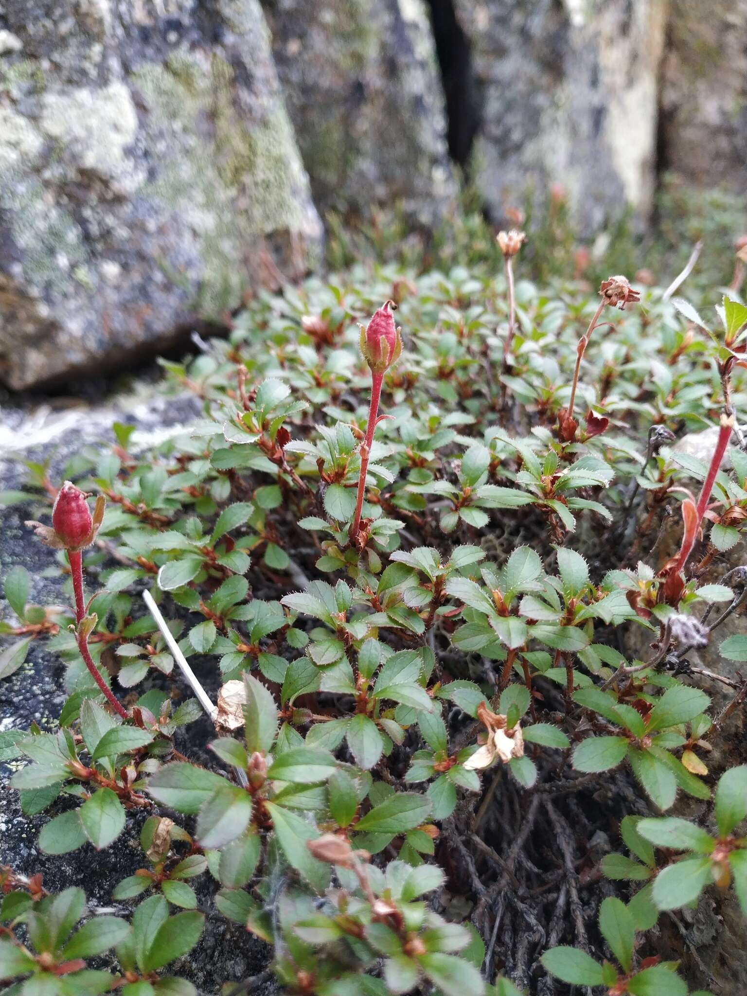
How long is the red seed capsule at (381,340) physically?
About 1.1 centimeters
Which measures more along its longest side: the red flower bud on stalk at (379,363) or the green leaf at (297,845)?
The red flower bud on stalk
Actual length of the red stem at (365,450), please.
About 2.8 centimeters
